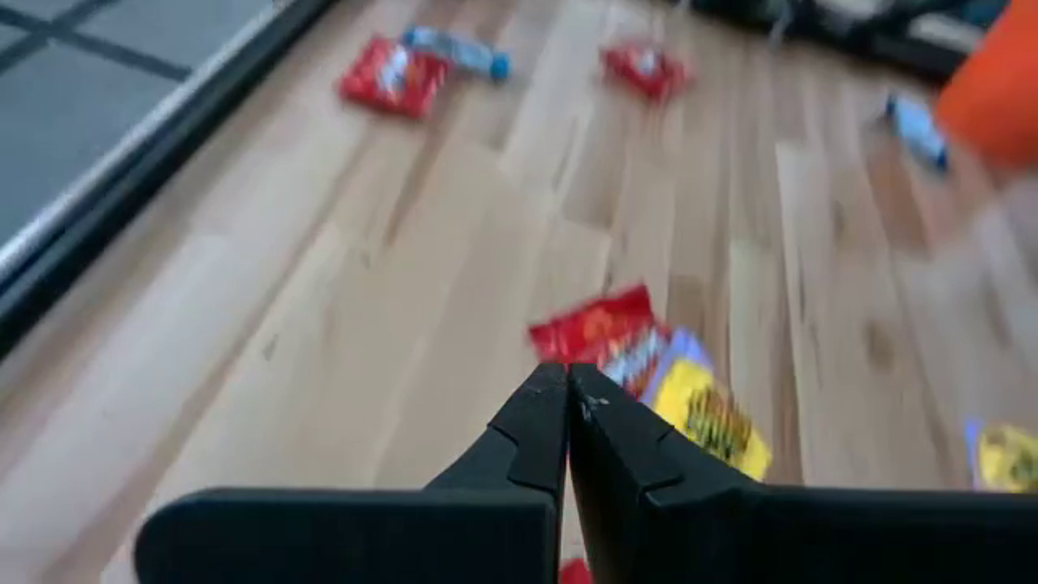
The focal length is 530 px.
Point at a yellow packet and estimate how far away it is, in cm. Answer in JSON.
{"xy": [693, 406], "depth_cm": 28.9}
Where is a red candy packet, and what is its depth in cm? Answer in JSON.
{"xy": [610, 334], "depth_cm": 30.9}
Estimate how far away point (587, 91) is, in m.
0.456
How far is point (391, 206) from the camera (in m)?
0.343
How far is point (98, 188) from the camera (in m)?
0.291
